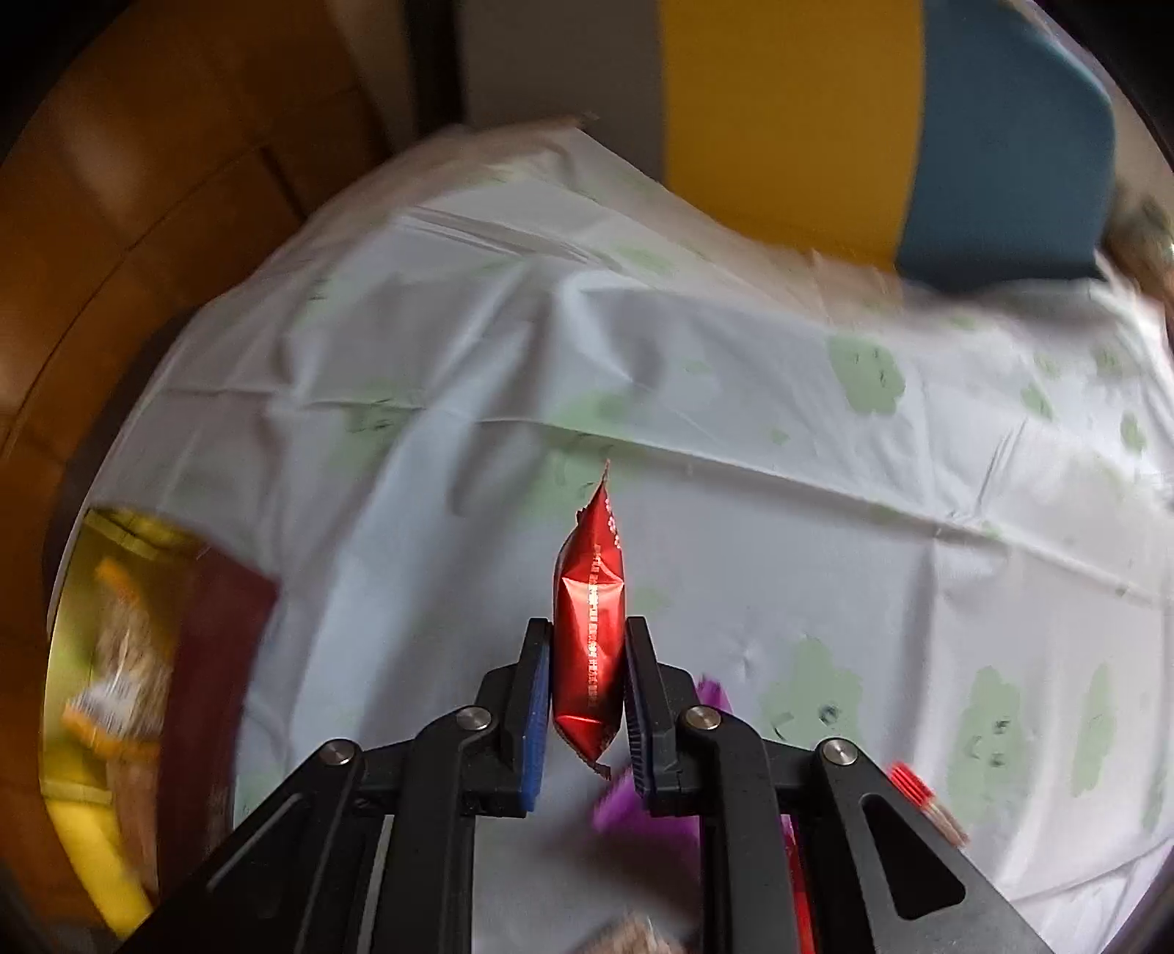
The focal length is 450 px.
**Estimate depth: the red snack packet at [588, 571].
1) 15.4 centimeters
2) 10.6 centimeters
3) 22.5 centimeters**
2) 10.6 centimeters

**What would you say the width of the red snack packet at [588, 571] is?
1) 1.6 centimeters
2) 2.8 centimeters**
1) 1.6 centimeters

